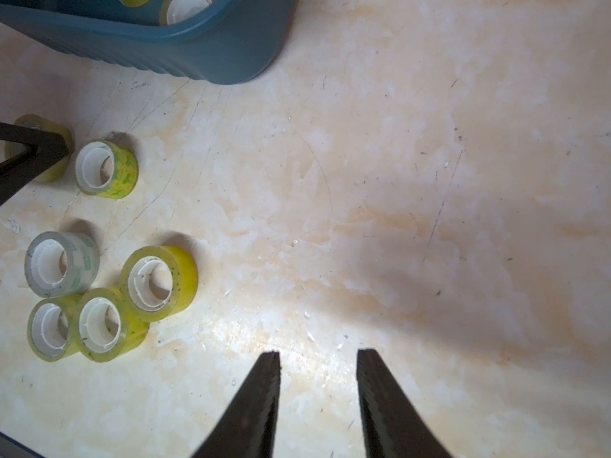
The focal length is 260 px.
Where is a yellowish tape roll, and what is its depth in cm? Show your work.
Pixel: (153, 260)
Endpoints: (146, 247), (173, 314)
Apparent size = √((173 - 146)² + (314 - 247)²) = 72 px
Physical size ≈ 4.7 cm
Depth = focal length × physical size / apparent size = 260 × 4.7 / 72 = 17.0 cm
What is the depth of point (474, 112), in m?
0.161
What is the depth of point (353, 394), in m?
0.163
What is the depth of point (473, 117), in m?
0.161
